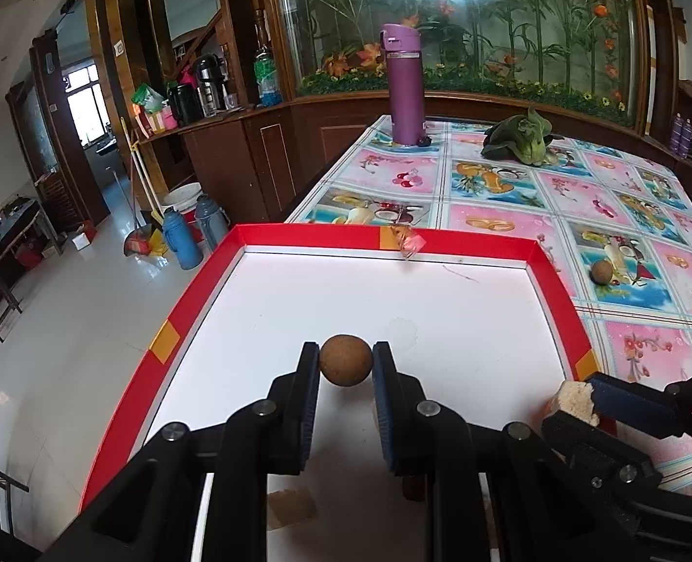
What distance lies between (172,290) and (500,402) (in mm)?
1657

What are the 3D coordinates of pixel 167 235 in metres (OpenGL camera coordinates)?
(-0.959, 0.240, -1.396)

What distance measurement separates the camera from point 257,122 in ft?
4.032

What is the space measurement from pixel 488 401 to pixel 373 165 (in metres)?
0.357

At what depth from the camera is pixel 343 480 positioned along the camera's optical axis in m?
0.120

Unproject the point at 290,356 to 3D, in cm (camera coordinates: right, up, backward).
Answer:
(-3.4, -4.7, -17.8)

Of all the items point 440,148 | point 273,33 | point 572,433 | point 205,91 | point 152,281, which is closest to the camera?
point 572,433

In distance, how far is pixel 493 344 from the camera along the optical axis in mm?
174

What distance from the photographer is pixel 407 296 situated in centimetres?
21.2

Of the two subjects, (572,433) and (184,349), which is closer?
(572,433)

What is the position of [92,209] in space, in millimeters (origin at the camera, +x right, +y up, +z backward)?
(-2773, 774, -2328)

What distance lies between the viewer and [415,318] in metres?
0.196

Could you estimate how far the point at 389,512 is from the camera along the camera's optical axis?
10.6 cm

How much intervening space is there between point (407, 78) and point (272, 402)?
508mm

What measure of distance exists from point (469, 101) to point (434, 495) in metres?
1.350

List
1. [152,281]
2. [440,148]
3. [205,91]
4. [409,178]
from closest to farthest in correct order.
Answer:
[409,178], [440,148], [205,91], [152,281]

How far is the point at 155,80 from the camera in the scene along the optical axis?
1305mm

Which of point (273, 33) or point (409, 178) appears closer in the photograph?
point (409, 178)

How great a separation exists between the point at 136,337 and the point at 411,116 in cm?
147.8

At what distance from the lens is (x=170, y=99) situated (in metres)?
1.142

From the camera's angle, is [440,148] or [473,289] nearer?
[473,289]

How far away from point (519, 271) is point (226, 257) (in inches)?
9.66

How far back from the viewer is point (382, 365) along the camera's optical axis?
101mm
